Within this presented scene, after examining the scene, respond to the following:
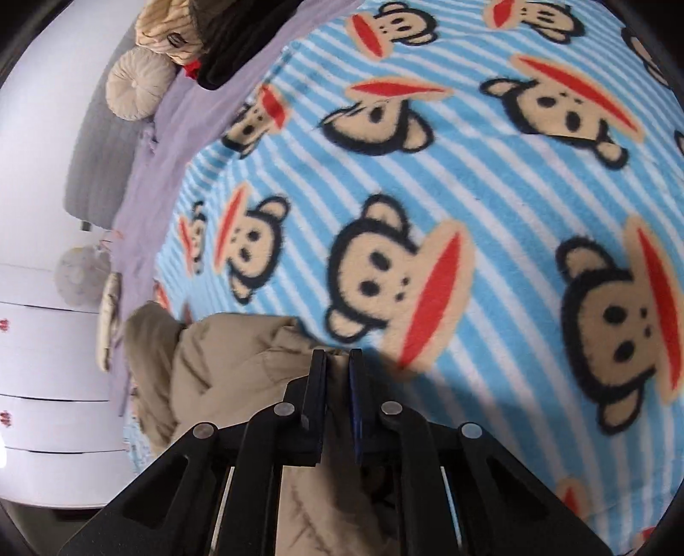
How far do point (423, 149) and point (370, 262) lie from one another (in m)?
0.068

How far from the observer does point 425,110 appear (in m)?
0.116

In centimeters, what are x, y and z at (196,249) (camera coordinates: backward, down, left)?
(-24.4, -4.4, 14.4)

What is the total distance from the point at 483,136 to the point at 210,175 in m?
0.235

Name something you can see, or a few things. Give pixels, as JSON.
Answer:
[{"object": "grey headboard", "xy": [98, 163]}, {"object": "round cushion", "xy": [137, 86]}]

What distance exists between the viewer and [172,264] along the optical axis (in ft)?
0.944

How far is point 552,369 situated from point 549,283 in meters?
0.036

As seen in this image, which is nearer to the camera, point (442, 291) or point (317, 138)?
point (442, 291)

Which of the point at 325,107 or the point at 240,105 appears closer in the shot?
the point at 325,107

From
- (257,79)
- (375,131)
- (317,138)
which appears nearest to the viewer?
(375,131)

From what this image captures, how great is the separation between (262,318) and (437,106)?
0.548 ft

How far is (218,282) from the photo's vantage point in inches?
8.17

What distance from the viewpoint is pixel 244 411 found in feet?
0.440

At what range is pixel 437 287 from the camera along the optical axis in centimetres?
11.4

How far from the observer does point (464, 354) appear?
104 millimetres

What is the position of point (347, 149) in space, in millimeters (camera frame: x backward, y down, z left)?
(-144, -87, -8)

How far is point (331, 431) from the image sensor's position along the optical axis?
0.317 ft

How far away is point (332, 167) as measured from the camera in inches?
5.85
